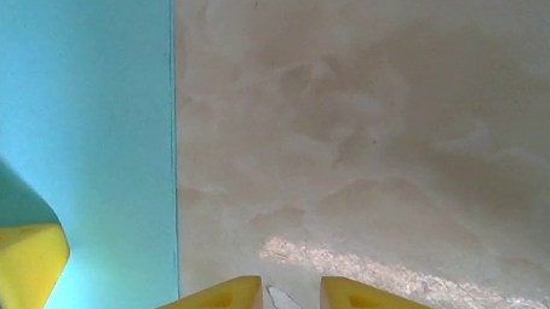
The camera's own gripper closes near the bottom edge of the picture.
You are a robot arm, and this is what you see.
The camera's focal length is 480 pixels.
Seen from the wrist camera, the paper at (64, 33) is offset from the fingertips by 78 millimetres to the left.
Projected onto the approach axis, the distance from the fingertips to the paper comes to 91 millimetres.
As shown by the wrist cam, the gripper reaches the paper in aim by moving up.
